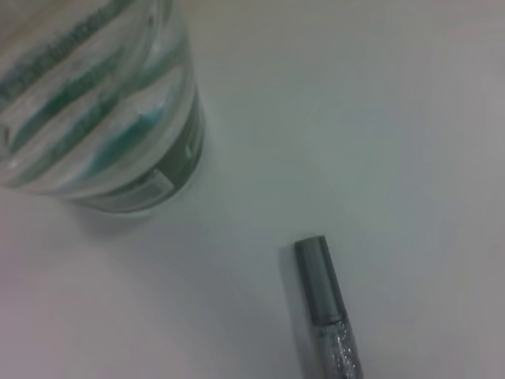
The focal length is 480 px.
(1) Under the rule 'ignore the bottle at pixel (102, 118) unless it is the farther of it and the grey cap at pixel (327, 307) from the lens', is the bottle at pixel (102, 118) ignored?
Solution: Yes
(2) In a top-to-bottom list of what's in the photo, would the bottle at pixel (102, 118) be placed ahead of the grey cap at pixel (327, 307)?
Solution: Yes
(3) If the bottle at pixel (102, 118) were nudged slightly leftward in the image, would it get farther sideways from the grey cap at pixel (327, 307)?
Solution: Yes
(4) Suppose the robot is aiming for the bottle at pixel (102, 118) but is positioned above the grey cap at pixel (327, 307) by mistake. To fix this, should it move left or right?
Solution: Left
(5) With one ping from a sonar on the camera, would it pick up the echo off the bottle at pixel (102, 118) after the one off the grey cap at pixel (327, 307)?
Solution: No
